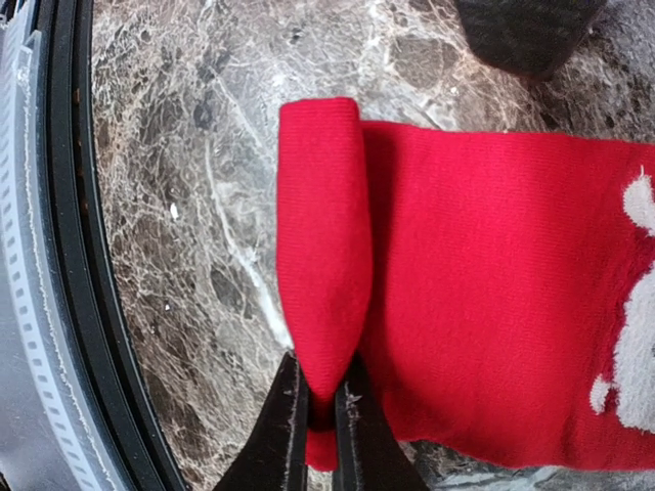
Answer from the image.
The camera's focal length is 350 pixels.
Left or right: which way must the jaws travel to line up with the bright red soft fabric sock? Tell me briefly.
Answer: Right.
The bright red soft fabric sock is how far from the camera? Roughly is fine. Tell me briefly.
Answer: Maybe 72 mm.
